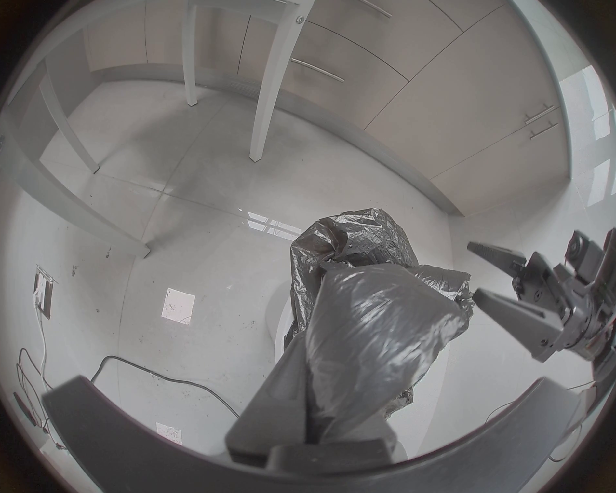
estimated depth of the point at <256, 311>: 353 mm
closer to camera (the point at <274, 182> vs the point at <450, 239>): the point at <274, 182>
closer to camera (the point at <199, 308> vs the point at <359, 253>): the point at <359, 253>
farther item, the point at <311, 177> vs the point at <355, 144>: the point at <355, 144>
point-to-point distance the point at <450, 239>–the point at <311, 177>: 914 mm
